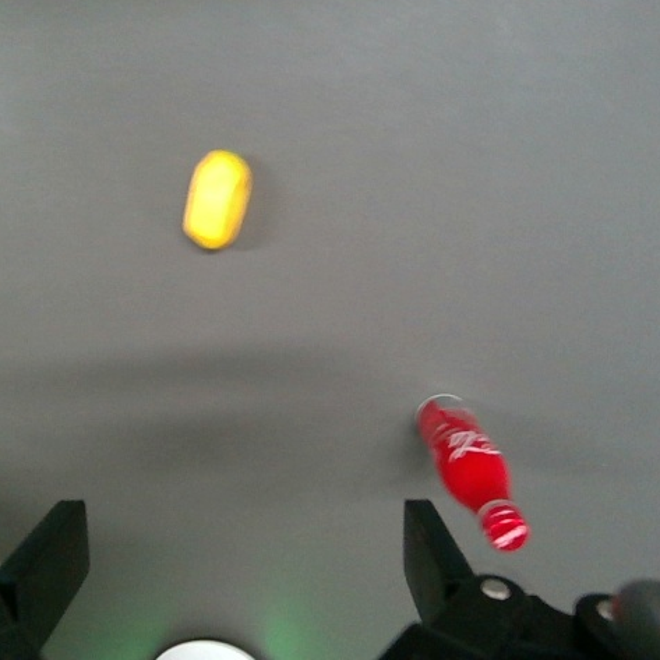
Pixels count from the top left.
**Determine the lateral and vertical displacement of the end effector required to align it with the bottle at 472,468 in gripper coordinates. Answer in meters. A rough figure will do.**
Right: 0.16 meters / down: 0.08 meters.

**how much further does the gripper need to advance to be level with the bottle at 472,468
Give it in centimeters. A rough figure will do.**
24 centimeters.

